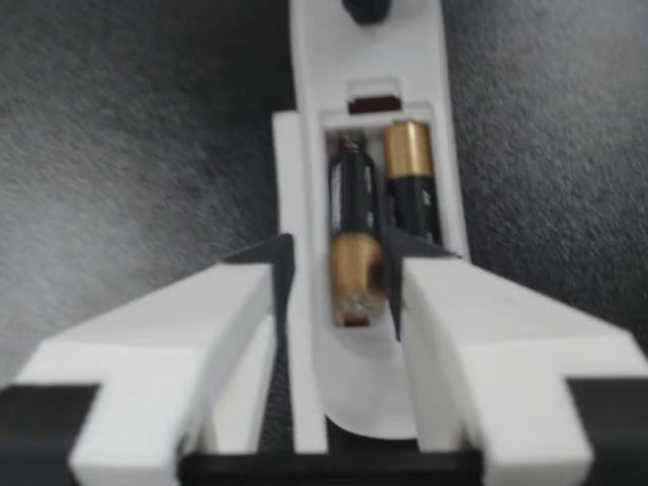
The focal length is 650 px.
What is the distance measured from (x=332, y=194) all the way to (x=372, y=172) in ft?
0.043

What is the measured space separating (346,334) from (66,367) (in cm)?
10.9

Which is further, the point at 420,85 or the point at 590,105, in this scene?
the point at 590,105

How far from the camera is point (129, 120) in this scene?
0.215 metres

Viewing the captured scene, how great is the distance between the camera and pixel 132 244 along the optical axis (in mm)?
205

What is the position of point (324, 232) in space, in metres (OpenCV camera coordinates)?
(0.001, -0.006, 0.177)

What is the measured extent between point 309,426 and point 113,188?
9.9 centimetres

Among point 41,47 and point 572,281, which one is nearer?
point 572,281

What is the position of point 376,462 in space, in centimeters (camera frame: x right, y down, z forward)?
(0.5, 1.9, 5.9)

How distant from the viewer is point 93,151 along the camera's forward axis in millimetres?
213

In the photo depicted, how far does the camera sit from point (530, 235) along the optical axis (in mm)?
197

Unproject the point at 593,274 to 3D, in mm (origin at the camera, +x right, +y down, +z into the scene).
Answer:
(82, 7, 193)

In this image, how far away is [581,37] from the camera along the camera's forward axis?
21.0 cm

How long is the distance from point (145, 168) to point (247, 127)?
36 millimetres

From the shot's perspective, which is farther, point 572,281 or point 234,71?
point 234,71

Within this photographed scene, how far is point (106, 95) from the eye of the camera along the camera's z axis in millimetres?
217

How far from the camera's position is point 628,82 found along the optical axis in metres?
0.205

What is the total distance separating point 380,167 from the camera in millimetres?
191

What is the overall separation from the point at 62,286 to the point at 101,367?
15.2 centimetres

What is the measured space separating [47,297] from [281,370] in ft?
0.258

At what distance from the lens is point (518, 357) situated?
6.4 cm
